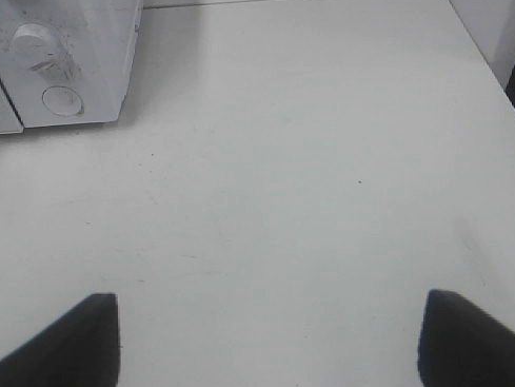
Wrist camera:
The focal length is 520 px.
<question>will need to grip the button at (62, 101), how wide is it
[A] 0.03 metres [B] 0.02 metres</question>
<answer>A</answer>
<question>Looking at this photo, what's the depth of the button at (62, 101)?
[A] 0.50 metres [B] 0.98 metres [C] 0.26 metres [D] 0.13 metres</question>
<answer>A</answer>
